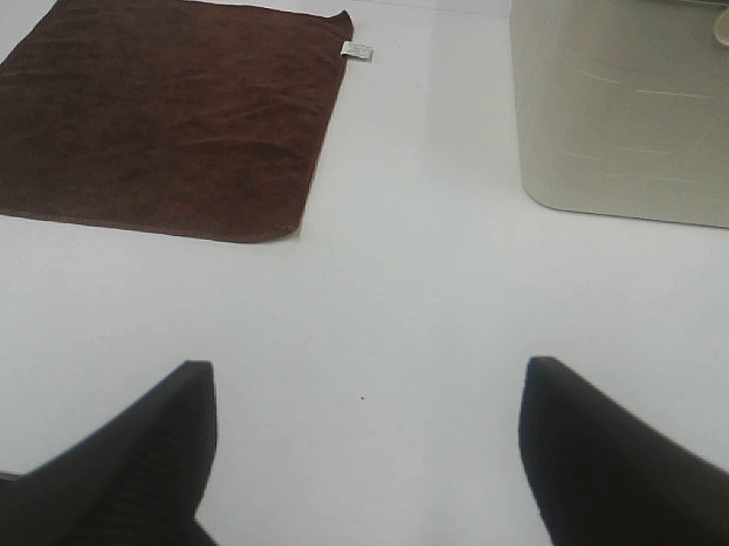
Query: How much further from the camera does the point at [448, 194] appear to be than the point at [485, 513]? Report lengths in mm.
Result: 151
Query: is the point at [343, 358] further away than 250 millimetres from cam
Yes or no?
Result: yes
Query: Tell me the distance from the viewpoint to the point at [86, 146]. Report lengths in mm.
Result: 502
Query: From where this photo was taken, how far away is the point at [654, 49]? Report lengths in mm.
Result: 335
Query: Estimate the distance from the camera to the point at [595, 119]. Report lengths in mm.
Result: 388
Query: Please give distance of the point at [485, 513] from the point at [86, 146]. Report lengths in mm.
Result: 425
